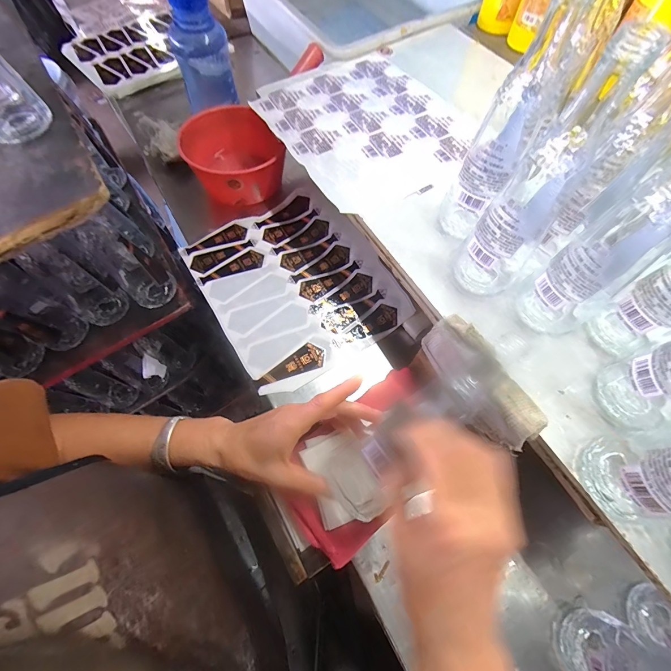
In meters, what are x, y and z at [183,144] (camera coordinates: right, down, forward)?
(-0.260, -0.327, 0.547)

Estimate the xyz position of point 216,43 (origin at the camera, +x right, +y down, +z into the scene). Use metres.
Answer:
(-0.196, -0.483, 0.529)

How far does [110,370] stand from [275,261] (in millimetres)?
372

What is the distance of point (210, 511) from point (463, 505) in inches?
10.38

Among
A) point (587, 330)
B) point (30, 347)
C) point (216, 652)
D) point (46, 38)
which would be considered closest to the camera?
point (216, 652)

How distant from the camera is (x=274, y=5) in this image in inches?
28.46

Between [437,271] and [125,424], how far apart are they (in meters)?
0.369

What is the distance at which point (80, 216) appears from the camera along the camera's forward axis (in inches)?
12.32

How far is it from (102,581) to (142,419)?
6.12 inches

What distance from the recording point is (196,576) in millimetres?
250

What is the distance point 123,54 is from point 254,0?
0.326m

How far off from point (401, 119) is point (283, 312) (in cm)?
34.8

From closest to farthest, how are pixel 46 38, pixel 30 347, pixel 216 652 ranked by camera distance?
1. pixel 216 652
2. pixel 30 347
3. pixel 46 38

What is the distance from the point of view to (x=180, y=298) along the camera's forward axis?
20.65 inches

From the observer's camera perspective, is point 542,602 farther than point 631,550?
Yes

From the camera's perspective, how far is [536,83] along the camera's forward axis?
10.06 inches

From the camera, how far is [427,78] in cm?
56.4

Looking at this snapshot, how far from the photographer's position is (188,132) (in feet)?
1.771

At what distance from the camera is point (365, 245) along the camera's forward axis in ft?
1.663

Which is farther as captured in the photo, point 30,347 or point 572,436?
point 30,347

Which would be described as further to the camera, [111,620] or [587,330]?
[587,330]

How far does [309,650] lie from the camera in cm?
35.6

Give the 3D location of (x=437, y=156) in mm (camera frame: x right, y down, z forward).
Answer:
(143, -251, 449)
